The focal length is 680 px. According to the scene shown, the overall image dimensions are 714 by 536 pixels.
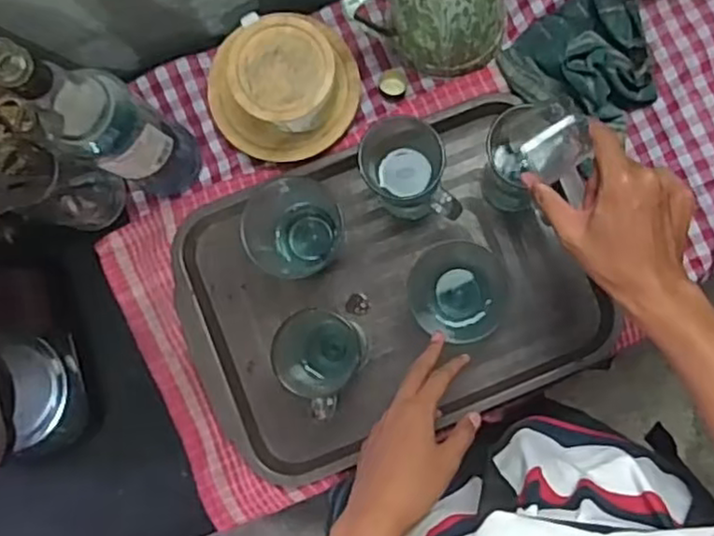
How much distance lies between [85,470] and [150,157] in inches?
13.54

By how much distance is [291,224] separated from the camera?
734 millimetres

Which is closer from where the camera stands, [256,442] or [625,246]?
[625,246]

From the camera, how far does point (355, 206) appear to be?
2.388ft

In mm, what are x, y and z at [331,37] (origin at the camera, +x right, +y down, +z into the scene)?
(-24, -243, 726)

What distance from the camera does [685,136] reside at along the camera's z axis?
0.674m

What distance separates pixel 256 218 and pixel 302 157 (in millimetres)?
108

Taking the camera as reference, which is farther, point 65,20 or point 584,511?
point 65,20

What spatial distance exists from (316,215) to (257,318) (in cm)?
12.9

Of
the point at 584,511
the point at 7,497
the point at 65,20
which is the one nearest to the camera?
the point at 584,511

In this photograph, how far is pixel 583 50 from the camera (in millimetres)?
664

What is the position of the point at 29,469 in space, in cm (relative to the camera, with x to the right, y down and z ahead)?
(-33.5, 20.9, 76.8)

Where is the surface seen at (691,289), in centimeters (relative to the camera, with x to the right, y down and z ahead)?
(23.3, 1.5, 44.9)

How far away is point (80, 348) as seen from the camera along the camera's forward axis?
762mm

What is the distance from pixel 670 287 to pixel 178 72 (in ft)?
1.867

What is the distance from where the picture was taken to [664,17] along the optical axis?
0.681 metres

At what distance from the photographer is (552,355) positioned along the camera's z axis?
0.698 m

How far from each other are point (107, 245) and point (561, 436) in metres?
0.513

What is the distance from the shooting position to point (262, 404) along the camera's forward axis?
0.736m

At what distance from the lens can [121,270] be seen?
771mm

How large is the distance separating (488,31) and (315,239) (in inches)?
10.94

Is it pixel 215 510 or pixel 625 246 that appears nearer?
pixel 625 246

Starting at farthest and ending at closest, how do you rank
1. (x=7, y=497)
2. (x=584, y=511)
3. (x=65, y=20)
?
(x=7, y=497)
(x=65, y=20)
(x=584, y=511)
